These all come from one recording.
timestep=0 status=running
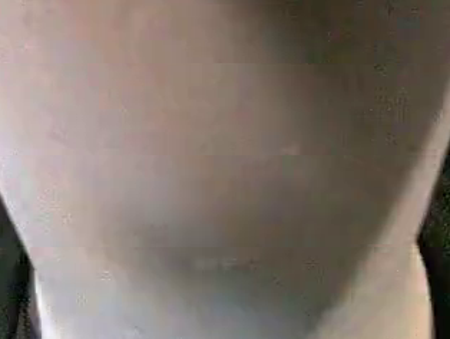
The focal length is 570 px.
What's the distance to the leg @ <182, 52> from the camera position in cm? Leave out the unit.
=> 4.3
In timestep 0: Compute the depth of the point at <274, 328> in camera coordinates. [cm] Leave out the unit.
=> 6.5
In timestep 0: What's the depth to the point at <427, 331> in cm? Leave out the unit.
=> 7.4
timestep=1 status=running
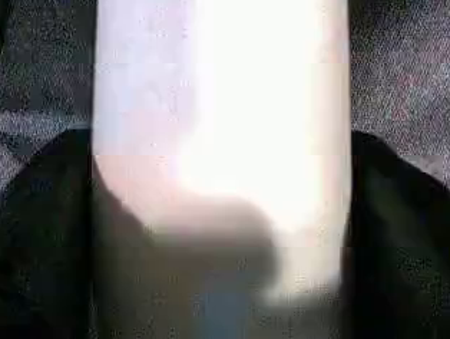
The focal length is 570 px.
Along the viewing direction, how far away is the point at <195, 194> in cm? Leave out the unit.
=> 7.6
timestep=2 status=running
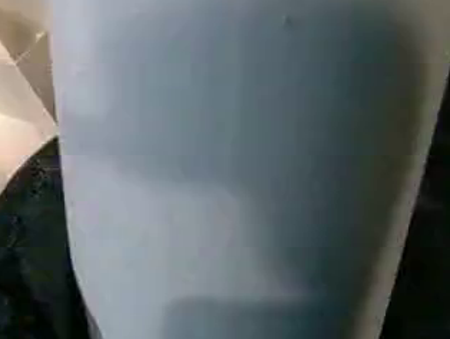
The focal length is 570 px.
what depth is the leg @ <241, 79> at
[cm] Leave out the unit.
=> 4.9
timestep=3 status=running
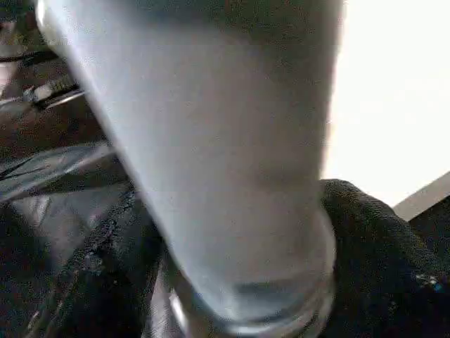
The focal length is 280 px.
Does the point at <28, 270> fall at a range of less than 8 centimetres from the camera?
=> No.
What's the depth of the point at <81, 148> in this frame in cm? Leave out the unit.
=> 21.0
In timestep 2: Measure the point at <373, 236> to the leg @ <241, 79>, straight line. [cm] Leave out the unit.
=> 2.5
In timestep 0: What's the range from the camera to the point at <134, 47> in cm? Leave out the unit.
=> 4.3
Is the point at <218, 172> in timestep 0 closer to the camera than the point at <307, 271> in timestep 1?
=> Yes.
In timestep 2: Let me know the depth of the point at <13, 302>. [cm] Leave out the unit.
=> 6.4
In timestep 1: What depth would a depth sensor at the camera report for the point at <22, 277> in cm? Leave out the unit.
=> 6.6
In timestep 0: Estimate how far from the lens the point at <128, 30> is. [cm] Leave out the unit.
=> 4.2
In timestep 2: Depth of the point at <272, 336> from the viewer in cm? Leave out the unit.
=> 6.5
